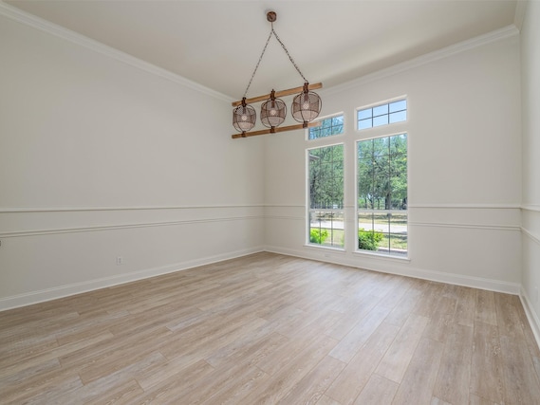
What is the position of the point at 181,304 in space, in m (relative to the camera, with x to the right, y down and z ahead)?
(-1.03, 1.20, 2.99)

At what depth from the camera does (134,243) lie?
3893 mm

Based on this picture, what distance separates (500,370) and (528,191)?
1.99 meters

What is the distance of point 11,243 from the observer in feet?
9.54

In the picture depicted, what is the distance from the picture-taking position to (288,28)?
3155 millimetres

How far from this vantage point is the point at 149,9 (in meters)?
2.85

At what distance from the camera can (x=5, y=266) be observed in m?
2.85

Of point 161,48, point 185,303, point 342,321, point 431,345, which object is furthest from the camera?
point 161,48

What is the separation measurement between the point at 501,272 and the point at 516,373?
1941 millimetres

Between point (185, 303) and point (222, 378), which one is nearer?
point (222, 378)

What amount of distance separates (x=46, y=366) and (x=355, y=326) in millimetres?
2536

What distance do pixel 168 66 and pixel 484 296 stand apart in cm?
549

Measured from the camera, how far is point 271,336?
7.54 ft

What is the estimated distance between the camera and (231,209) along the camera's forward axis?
17.5ft

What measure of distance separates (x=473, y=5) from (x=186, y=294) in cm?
473

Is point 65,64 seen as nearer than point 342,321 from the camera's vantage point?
No

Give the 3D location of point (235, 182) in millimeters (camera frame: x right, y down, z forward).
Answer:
(-723, -422, 5433)

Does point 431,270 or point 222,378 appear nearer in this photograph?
point 222,378

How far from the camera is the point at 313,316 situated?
2.67 m

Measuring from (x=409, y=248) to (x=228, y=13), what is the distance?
4.05 m

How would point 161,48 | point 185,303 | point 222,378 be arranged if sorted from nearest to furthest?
point 222,378 < point 185,303 < point 161,48

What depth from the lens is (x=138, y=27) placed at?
3165 millimetres

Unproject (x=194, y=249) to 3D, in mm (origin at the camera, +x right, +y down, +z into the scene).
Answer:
(-1382, 867, 4666)
